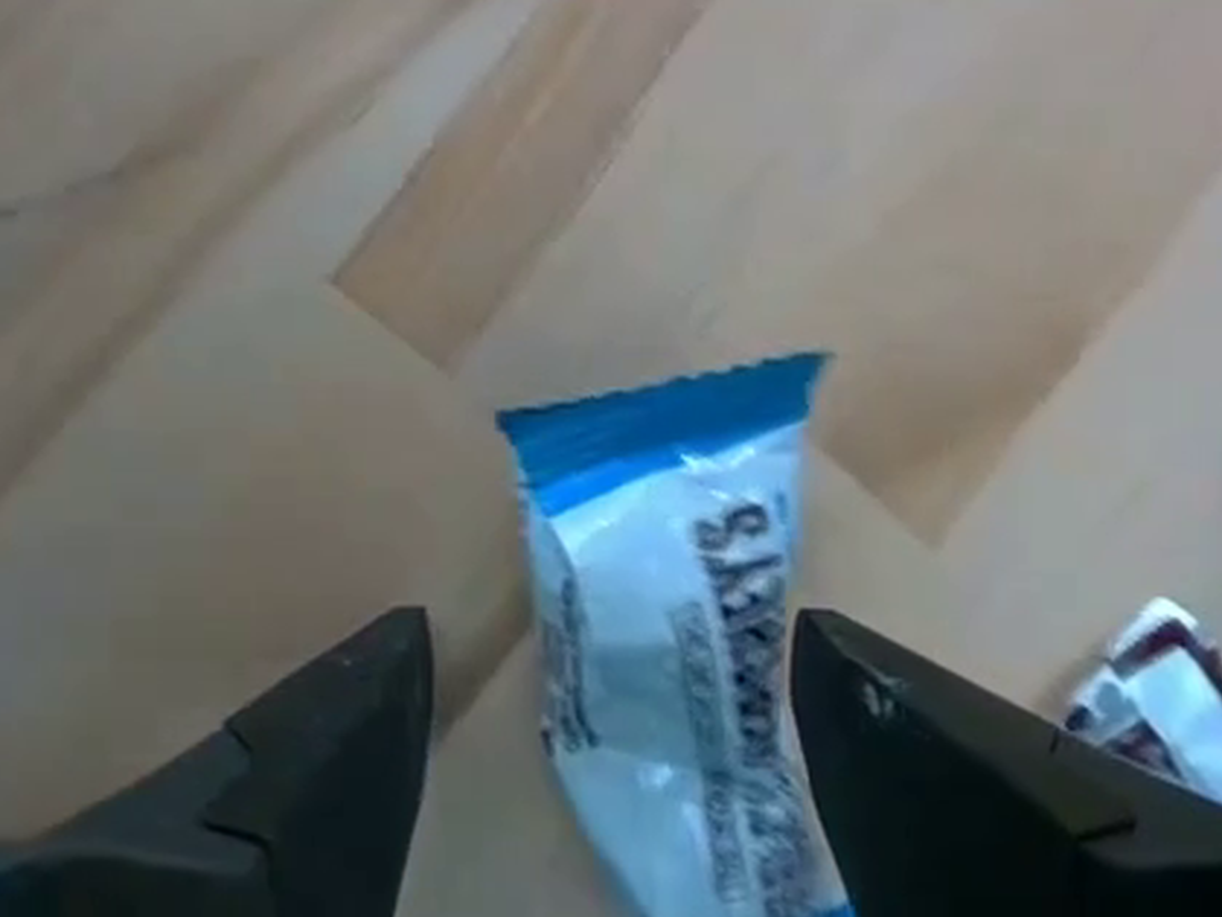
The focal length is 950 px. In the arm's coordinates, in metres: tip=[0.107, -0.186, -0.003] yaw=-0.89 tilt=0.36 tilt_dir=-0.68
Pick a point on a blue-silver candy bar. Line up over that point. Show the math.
Blue-silver candy bar: at (676, 688)
Spot straight below the gripper: (622, 658)
Error right in the image ≈ 0.002 m
Error up in the image ≈ 0.000 m
Image right, in the arm's axes = (cos(yaw), sin(yaw)) = (cos(-0.89), sin(-0.89)) = (0.629, -0.777)
Image up, in the arm's axes = (-sin(yaw), cos(yaw)) = (0.777, 0.629)
Move = error right × image right + error up × image up = 0.002 × (0.629, -0.777) + 0.000 × (0.777, 0.629) = (0.001, -0.002) m
New position = tip + move = (0.107, -0.186) + (0.001, -0.002) = (0.108, -0.188) m
Distance to move = √(0.001² + (-0.002)²) = 0.002 m
Lined up to begin with (within 0.02 m)? 0.002 < 0.02, so yes
